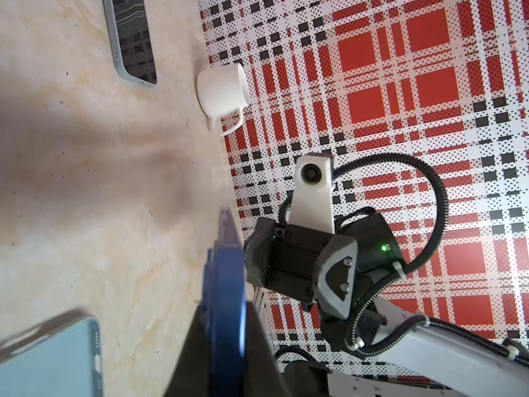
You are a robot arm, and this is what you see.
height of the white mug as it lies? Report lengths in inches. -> 3.5
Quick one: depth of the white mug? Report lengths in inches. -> 19.9
